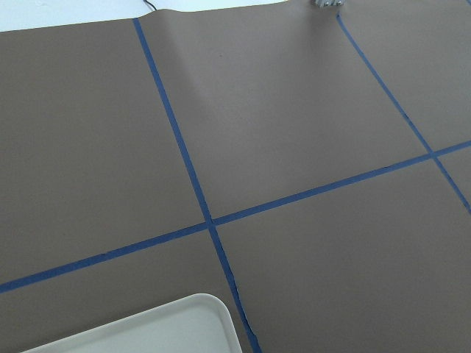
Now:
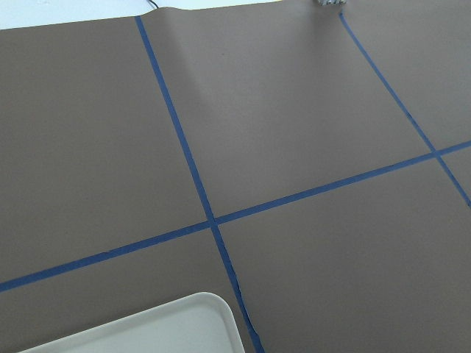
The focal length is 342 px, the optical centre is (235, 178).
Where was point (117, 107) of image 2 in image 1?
[115, 108]
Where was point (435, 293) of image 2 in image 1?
[432, 293]
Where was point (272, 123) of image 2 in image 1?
[270, 124]
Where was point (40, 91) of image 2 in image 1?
[38, 93]
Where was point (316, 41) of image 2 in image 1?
[313, 43]
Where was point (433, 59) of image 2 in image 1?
[430, 61]
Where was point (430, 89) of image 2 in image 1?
[426, 90]
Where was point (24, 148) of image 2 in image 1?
[22, 150]
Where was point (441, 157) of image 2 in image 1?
[438, 157]
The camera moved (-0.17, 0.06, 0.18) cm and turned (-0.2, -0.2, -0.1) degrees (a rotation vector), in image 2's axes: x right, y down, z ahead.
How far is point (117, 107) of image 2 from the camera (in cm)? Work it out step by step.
In image 1: (115, 108)
Lens distortion: small
Without the rotation = (115, 108) rotated by (0.2, 0.2, 0.1) degrees = (116, 107)
Disparity in x = 116 − 117 = -1 px, too small to triangulate
Depth ≈ 50.2 cm
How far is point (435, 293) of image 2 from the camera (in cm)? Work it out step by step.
In image 1: (432, 293)
Lens distortion: small
Without the rotation = (432, 293) rotated by (0.2, 0.2, 0.1) degrees = (433, 292)
Disparity in x = 433 − 435 = -2 px, too small to triangulate
Depth ≈ 45.9 cm
